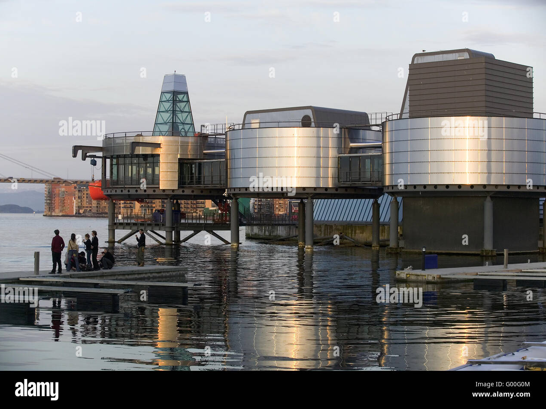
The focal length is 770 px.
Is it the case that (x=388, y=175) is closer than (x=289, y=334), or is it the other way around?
(x=289, y=334)

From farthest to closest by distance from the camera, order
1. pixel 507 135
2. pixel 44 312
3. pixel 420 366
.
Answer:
pixel 507 135
pixel 44 312
pixel 420 366

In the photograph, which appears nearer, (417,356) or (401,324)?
(417,356)

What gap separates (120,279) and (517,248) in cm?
4540

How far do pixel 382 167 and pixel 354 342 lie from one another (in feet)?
170

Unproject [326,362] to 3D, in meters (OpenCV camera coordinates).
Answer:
(1.36, 4.04, 19.69)

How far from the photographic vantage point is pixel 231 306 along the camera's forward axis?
31.1 meters

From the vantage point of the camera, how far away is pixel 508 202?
71.7 meters

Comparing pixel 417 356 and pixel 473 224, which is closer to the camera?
pixel 417 356

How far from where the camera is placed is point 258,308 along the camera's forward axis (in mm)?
30859

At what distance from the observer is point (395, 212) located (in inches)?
2894

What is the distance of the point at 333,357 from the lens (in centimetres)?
2027

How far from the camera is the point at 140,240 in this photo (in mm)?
49089

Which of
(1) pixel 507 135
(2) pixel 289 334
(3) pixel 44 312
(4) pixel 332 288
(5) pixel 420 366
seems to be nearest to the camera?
(5) pixel 420 366

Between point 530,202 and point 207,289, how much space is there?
4625cm

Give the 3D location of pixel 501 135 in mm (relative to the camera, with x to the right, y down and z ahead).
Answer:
(19965, -6029, 67324)

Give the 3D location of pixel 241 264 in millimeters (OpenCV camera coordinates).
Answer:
(-2413, 4518, 58030)

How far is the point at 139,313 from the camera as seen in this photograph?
29.3m

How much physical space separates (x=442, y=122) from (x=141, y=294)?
4021cm

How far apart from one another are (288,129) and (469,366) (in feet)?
209

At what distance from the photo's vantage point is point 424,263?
44692 millimetres

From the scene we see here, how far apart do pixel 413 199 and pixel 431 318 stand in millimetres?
47111

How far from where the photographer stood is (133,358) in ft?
65.7
